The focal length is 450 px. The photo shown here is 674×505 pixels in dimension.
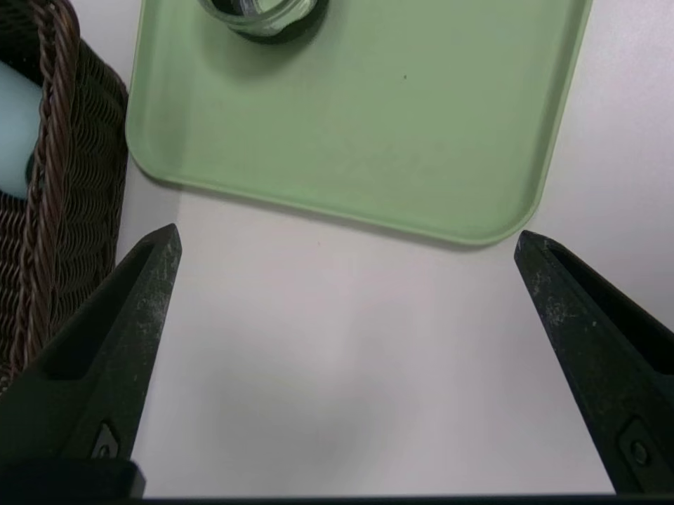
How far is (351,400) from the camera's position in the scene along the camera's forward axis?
294mm

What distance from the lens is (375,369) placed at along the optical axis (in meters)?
0.288

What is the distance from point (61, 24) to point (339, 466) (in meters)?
0.300

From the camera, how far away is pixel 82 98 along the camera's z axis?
23.7cm

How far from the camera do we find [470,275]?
0.884ft

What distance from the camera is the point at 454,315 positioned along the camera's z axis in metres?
0.273

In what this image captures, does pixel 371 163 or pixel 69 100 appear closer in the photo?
pixel 69 100

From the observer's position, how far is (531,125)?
25.3cm

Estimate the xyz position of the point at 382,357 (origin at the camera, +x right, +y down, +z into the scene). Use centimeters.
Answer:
(2.8, 6.6, 28.7)

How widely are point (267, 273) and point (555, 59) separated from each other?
21.0 centimetres

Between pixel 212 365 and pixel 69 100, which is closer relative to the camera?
pixel 69 100

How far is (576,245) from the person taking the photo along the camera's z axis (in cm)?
25.4

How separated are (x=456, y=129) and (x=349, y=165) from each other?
66 mm

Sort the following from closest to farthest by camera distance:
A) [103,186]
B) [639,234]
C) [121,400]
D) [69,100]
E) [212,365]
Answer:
[121,400] → [69,100] → [639,234] → [103,186] → [212,365]

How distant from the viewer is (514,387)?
0.267 metres

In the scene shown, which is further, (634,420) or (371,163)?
(371,163)

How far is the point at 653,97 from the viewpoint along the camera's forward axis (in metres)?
0.240

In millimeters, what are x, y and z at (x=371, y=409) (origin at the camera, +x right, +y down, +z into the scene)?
(22, 101, 291)

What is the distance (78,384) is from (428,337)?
232 mm

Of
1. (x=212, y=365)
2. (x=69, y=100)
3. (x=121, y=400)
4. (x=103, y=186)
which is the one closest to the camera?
(x=121, y=400)

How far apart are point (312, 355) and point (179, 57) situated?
0.222 meters

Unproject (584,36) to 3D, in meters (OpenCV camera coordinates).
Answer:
(0.132, -0.116, 0.246)

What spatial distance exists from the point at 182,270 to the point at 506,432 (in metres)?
0.236
